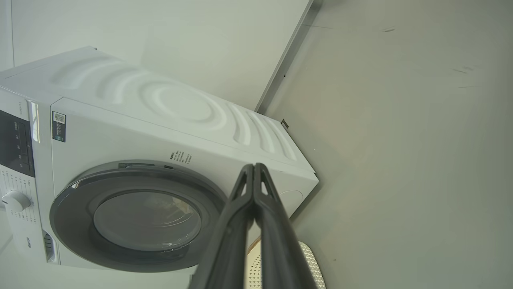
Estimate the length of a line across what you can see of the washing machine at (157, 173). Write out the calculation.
Real span: about 63.4 cm
Edge pixels: (154, 272), (160, 75)
Span in the image = sqrt((160 - 154)^2 + (272 - 75)^2) = 197 px
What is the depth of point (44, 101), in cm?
35.2
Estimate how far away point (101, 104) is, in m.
0.41
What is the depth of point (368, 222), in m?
0.47
